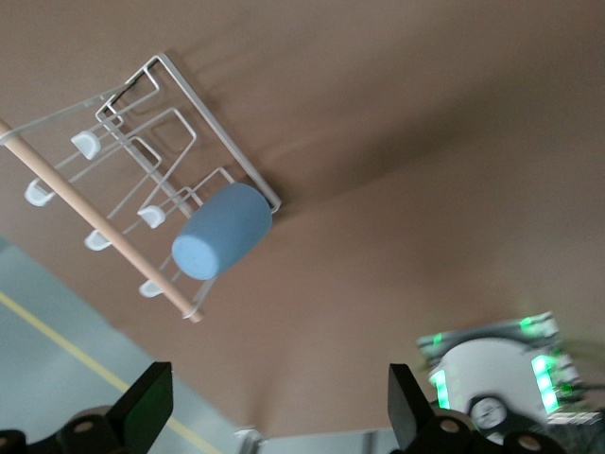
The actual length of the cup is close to 13 centimetres.
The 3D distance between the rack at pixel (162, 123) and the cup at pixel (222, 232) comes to 18 centimetres.
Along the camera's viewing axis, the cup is 38 centimetres out.
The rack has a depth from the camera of 45 centimetres.
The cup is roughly 7 centimetres across.
